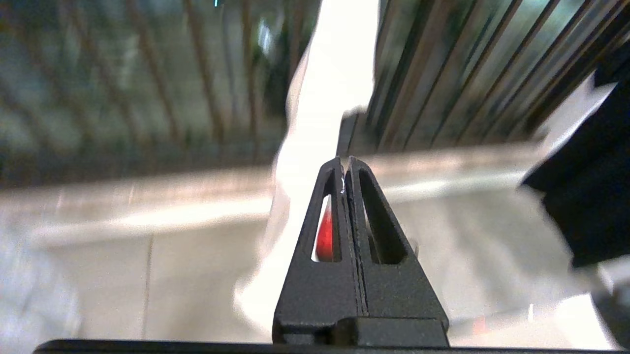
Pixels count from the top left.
What's the range from the camera to the spot at pixel x=54, y=226? Answer: 119.3 cm
Do you think the spot at pixel x=132, y=117 or the spot at pixel x=443, y=101 is closer to the camera? Answer: the spot at pixel x=132, y=117
Find the depth of the spot at pixel x=423, y=65. Answer: 105.8 cm
What depth does the camera see the spot at pixel x=145, y=93 at? Answer: 96.3 cm
